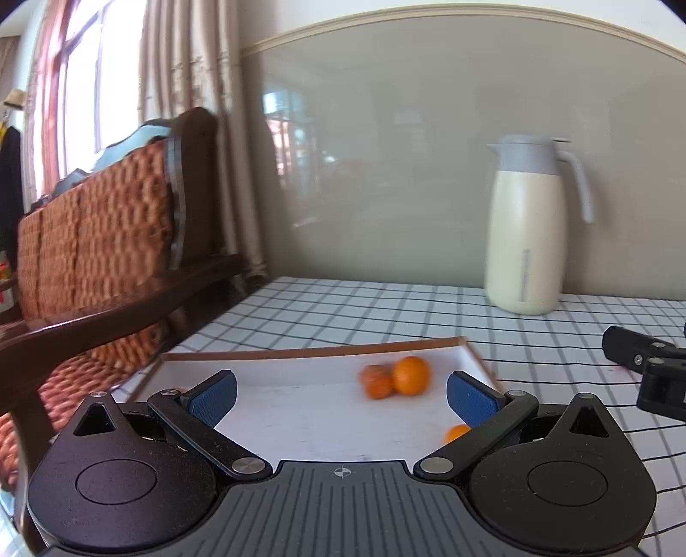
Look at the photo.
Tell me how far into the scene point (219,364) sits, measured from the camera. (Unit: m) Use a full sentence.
The distance between the lens and point (219,364) is 0.323 m.
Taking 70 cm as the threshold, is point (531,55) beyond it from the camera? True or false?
false
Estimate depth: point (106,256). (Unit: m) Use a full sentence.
Point (106,256) has a depth from the camera of 0.638 m.
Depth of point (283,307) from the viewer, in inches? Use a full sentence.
The estimated depth of point (283,307) from the camera is 21.7 in.
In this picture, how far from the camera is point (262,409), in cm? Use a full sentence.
The depth of point (262,409) is 30.1 cm.
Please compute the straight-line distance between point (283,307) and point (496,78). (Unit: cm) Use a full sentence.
Between point (283,307) and point (496,78), the distance is 58.3 cm.
